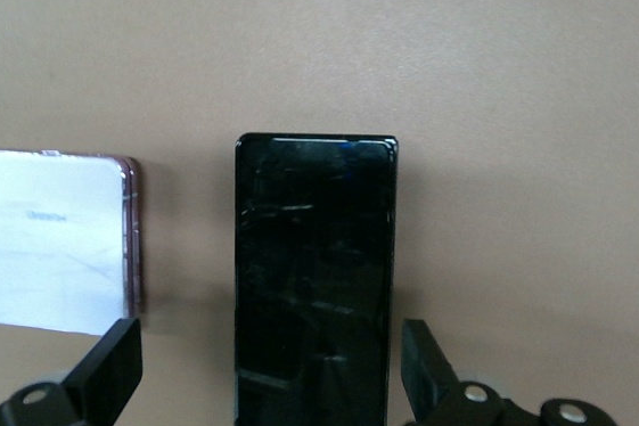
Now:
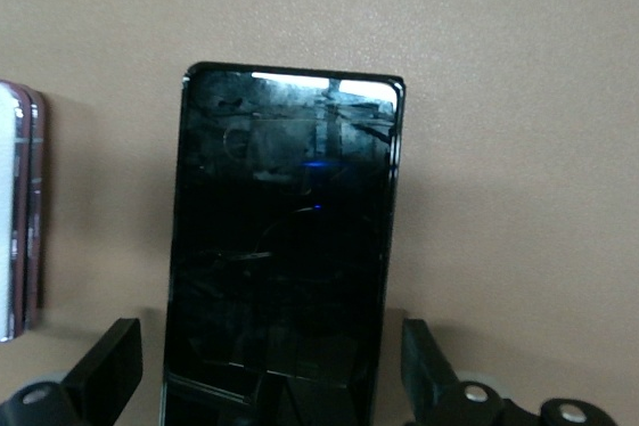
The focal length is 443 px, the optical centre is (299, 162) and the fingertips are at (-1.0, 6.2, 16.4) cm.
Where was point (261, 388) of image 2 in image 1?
[303, 372]
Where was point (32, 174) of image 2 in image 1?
[133, 219]
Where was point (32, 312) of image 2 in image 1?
[138, 316]
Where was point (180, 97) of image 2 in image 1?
[234, 155]
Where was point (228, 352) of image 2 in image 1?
[280, 340]
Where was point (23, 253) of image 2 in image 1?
[131, 275]
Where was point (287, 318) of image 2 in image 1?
[321, 314]
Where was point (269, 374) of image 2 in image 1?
[310, 358]
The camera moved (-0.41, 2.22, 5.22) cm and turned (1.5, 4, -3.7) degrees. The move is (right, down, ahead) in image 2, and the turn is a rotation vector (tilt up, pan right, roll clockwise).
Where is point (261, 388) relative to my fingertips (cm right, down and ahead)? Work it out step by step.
Match in image 1: (303, 372)
Lens distortion: small
With the camera's turn undone = (303, 372) rotated by (-1.5, -4, 3.7) degrees = (258, 386)
Disparity in x = 258 - 261 = -3 px, too small to triangulate
Estimated depth ≈ 14.5 cm
Right of the camera = (x - centre x) · depth / focal length = (261 - 299) · 14.5 / 443 = -1.2 cm
Down from the camera = (y - centre y) · depth / focal length = (388 - 162) · 14.5 / 443 = 7.4 cm
Offset = (right, down, depth) - fingertips = (-1.2, 7.4, 14.5) - (-1.0, 6.2, 16.4) = (-0.2, 1.2, -1.9) cm
If I closed now, would that point be between the fingertips? maybe
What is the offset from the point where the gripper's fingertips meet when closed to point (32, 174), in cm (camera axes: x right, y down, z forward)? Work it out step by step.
Match in image 1: (133, 219)
Lens distortion: small
With the camera's turn undone = (133, 219) rotated by (-1.5, -4, 3.7) degrees = (92, 220)
Disparity in x = 92 - 32 = 60 px
Pixels from centre = 92 - 299 = -207 px
Depth = (focal length · move right - pixels from centre · move ahead) / disparity = (443 · (-0.41) - (-207) · 5.22) / 60 = (-181.63 - (-1080.54)) / 60 = 898.91 / 60 = 15.0 cm
Right of the camera = (x - centre x) · depth / focal length = (32 - 299) · 15.0 / 443 = -9.0 cm
Down from the camera = (y - centre y) · depth / focal length = (174 - 162) · 15.0 / 443 = 0.4 cm
Offset = (right, down, depth) - fingertips = (-9.0, 0.4, 15.0) - (-1.0, 6.2, 16.4) = (-8.0, -5.8, -1.4) cm
If I closed now, would that point be between the fingertips? no
